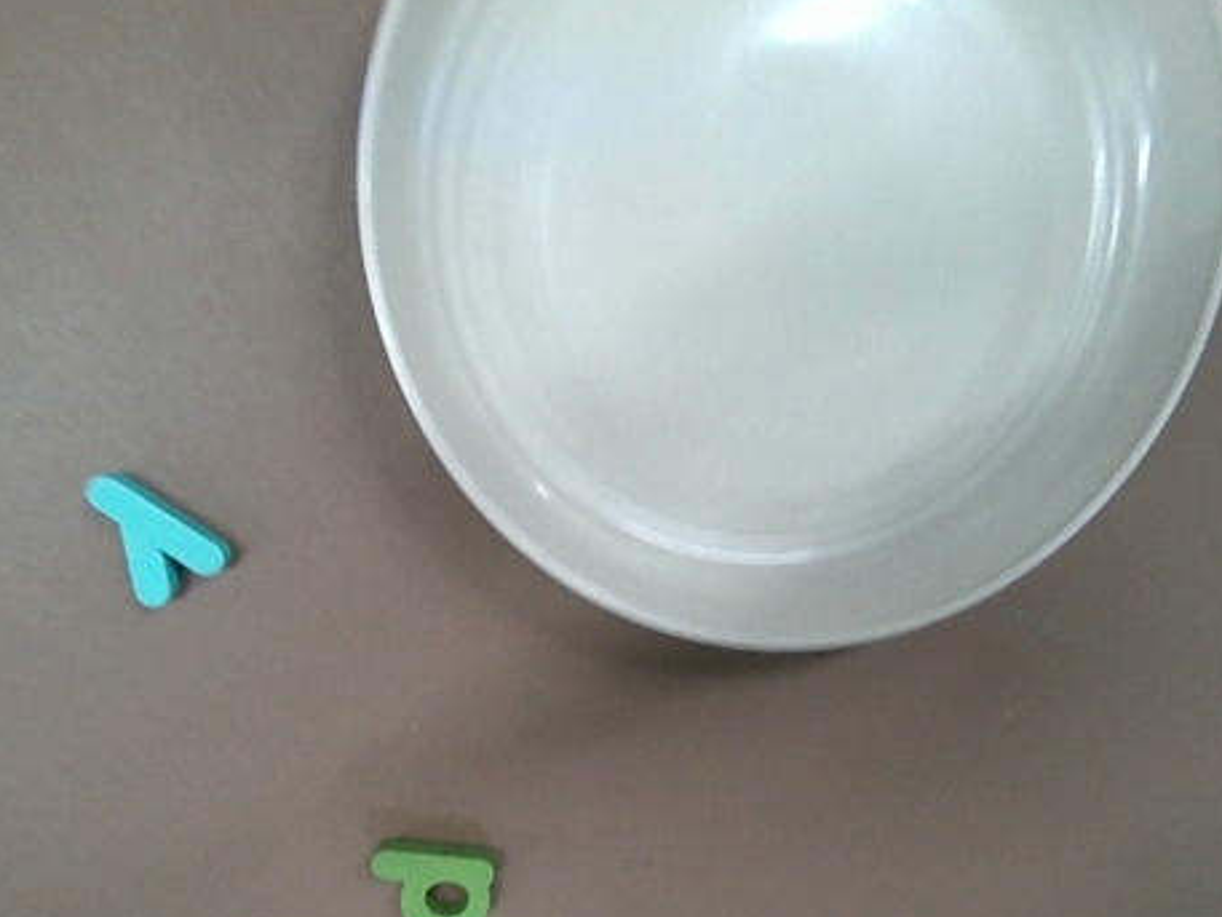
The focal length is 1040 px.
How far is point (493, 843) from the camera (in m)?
0.28
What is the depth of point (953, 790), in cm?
29.1
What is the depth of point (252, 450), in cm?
25.0
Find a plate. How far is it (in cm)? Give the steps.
Location: (795, 287)
Opposite edges: (375, 308), (1215, 308)
Apparent size = 1215 - 375 = 840 px
Physical size: about 19.3 cm
Depth = focal length * physical size / apparent size = 1040 * 19.3 / 840 = 23.9 cm
